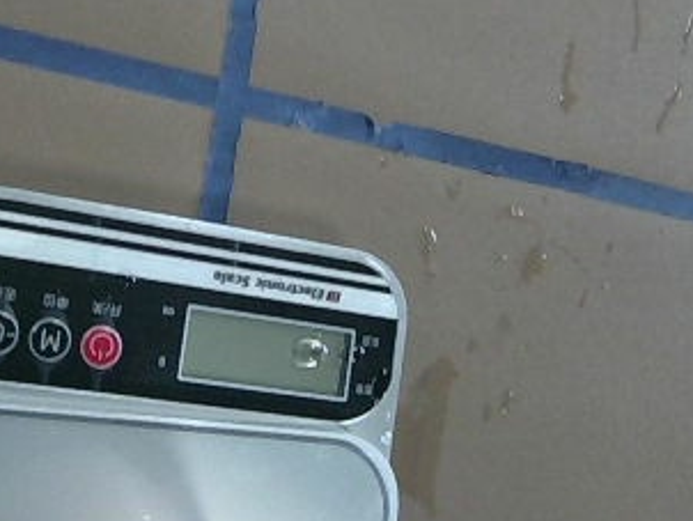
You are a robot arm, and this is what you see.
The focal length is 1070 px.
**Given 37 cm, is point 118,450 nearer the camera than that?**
Yes

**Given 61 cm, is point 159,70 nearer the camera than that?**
Yes

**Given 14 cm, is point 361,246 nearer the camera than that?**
No

